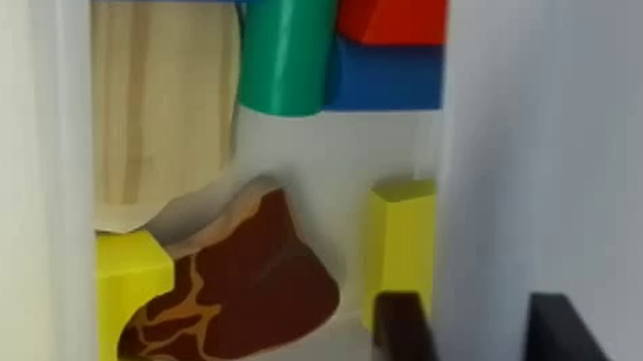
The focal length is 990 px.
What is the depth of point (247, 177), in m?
0.359
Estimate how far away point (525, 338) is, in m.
0.165
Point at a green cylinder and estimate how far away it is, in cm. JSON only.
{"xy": [290, 18], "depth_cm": 30.2}
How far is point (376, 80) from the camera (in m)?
0.326
